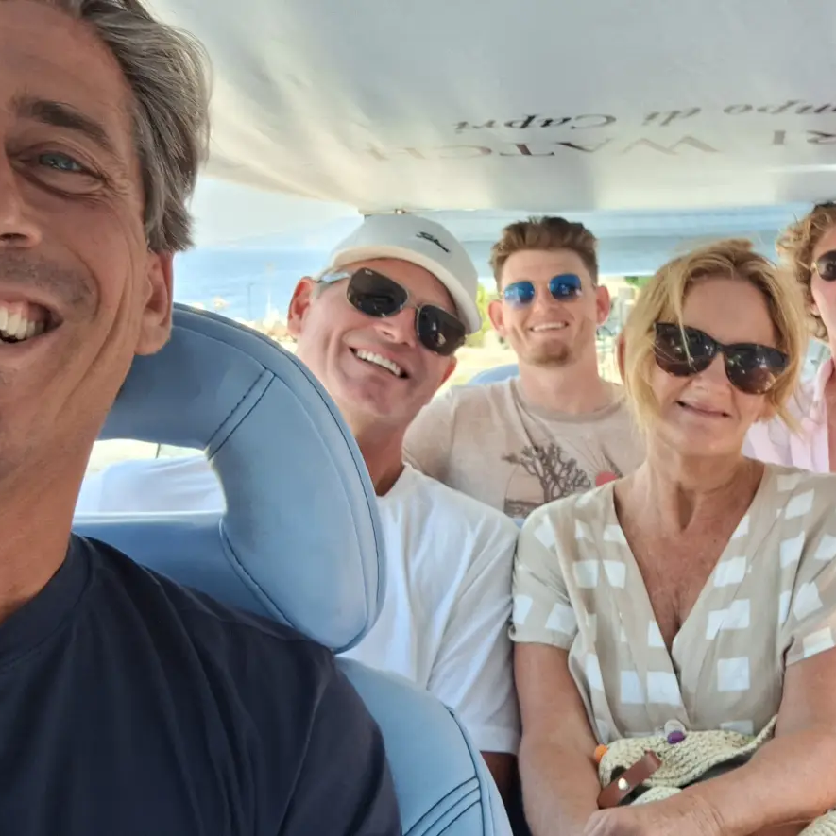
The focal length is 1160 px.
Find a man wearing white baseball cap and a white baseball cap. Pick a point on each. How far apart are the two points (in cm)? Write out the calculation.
Man wearing white baseball cap: at (425, 520), depth ≈ 129.2 cm
White baseball cap: at (418, 252), depth ≈ 140.9 cm
Difference across the image ≈ 31.4 cm
Depth difference = 140.9 - 129.2 = 11.7 cm
Distance = sqrt(difference across the image^2 + depth difference^2) = sqrt(31.4^2 + 11.7^2) = 33.5 cm
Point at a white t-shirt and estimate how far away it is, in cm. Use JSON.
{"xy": [418, 583], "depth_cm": 124.2}
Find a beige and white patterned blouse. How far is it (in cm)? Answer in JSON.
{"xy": [734, 617], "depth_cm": 112.7}
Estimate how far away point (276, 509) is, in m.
0.80
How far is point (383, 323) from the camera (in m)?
1.38
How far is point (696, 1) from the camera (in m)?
1.13
